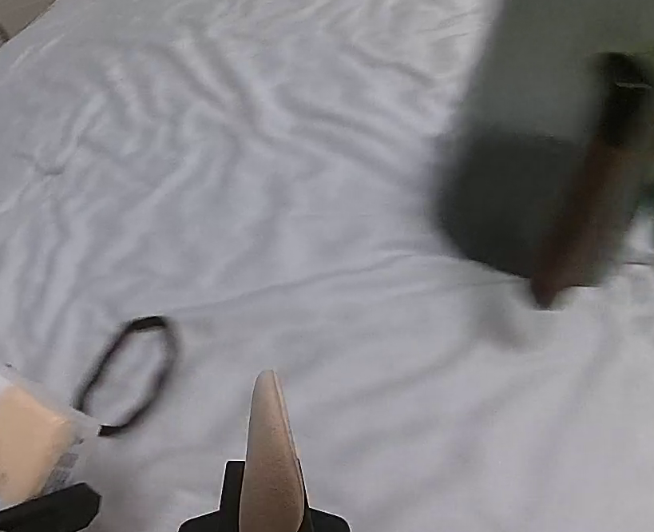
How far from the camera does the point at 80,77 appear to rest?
0.391 meters

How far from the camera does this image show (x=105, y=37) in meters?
0.438

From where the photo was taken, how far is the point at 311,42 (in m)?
0.334

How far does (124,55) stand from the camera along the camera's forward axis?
1.295 feet
